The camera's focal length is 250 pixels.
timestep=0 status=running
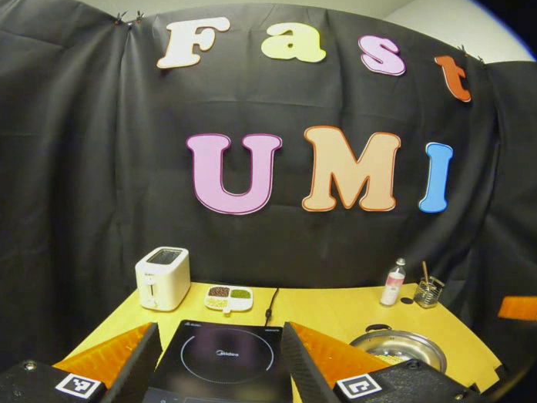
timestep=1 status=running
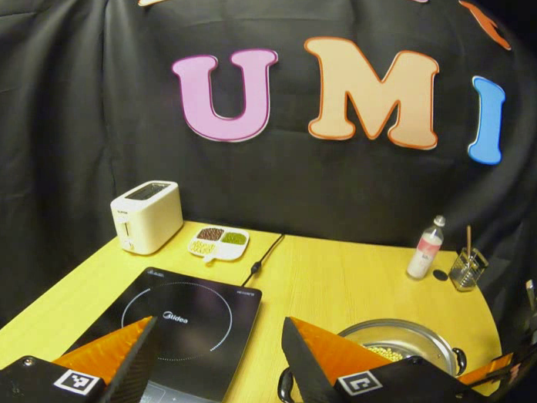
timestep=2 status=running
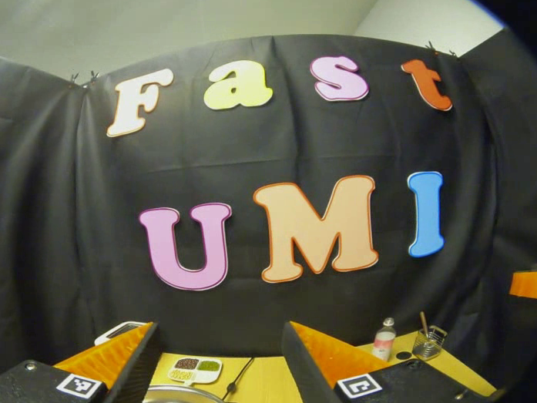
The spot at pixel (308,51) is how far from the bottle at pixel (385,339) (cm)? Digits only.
108.7
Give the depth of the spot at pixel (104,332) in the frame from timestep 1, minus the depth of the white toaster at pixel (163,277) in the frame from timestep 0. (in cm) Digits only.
-30.0
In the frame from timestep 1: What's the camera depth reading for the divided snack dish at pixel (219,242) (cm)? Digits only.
63.9
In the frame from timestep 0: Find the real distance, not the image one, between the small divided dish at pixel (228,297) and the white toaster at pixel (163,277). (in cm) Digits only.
24.2
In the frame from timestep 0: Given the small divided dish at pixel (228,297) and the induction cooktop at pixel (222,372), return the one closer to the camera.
induction cooktop
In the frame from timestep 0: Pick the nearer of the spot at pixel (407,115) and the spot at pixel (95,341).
spot at pixel (95,341)
